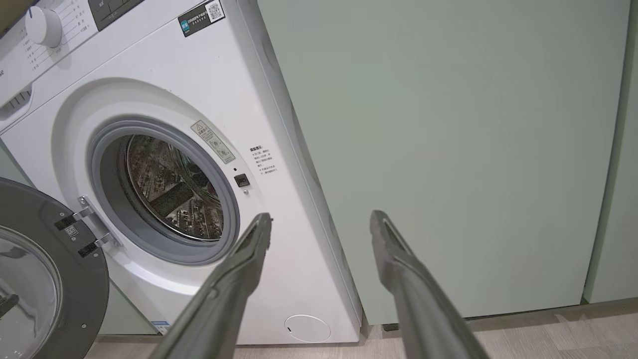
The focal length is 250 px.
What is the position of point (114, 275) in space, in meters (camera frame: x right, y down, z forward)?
(-0.533, 0.253, 0.610)

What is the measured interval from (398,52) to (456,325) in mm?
318

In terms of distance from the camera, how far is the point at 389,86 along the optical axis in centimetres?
32.2

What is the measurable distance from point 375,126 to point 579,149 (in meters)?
0.283

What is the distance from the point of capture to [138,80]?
1.188 ft

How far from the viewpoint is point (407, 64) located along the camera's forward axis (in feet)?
1.011

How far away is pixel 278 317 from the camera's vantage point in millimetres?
568

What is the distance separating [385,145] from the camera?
1.168ft

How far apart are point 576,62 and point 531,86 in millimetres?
55

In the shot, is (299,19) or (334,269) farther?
(334,269)

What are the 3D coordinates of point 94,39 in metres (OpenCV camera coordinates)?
(-0.342, -0.210, 0.349)

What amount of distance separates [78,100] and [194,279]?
0.436 m

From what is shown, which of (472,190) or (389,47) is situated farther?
(472,190)

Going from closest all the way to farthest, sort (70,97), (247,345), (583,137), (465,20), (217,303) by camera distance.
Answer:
(217,303) < (465,20) < (583,137) < (70,97) < (247,345)

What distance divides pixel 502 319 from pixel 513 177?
397 millimetres

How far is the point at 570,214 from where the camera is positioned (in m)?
0.364

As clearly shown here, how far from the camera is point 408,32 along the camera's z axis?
29.4 cm

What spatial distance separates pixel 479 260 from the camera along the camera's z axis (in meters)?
0.422

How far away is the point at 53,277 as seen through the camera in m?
0.441

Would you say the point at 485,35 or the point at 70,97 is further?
the point at 70,97

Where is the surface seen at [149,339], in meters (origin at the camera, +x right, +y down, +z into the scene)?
(-0.607, 0.574, 0.834)

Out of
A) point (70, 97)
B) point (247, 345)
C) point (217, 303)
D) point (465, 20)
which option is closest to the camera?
point (217, 303)

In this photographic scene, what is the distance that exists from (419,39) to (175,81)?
0.342 m
